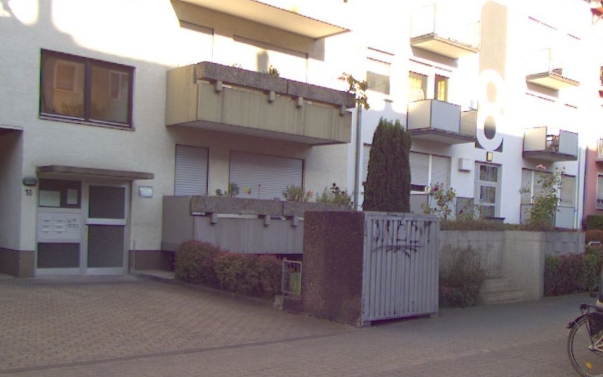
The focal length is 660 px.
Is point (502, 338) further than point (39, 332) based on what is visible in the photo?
Yes

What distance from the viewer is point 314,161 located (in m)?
18.3

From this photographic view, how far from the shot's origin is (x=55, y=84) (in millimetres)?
18819

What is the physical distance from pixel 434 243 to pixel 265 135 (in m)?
7.95

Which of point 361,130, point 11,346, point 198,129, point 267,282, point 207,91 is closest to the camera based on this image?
point 11,346

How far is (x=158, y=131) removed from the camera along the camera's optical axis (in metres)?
15.2

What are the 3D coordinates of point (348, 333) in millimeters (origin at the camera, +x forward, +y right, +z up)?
(8378, 598, -1785)

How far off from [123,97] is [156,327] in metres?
8.19

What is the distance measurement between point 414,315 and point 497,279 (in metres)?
2.00

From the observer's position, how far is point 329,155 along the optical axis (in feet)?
61.1

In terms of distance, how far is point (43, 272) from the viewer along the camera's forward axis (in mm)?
13573

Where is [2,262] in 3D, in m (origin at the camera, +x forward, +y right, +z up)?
(14.14, -6.33, -1.51)

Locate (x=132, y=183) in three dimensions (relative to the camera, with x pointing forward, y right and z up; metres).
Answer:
(14.83, -3.73, 0.10)

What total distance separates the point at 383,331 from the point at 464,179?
14684 mm

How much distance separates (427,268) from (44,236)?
7.99 meters

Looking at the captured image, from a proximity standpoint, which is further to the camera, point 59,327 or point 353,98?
point 353,98

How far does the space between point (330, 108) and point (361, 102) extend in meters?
0.81

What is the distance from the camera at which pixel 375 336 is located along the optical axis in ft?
26.9

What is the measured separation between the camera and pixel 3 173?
1433 centimetres

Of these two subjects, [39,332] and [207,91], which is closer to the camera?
[39,332]

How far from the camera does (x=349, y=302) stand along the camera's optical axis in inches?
369

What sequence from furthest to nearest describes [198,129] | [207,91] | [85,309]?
[198,129] → [207,91] → [85,309]

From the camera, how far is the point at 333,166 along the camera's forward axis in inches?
737
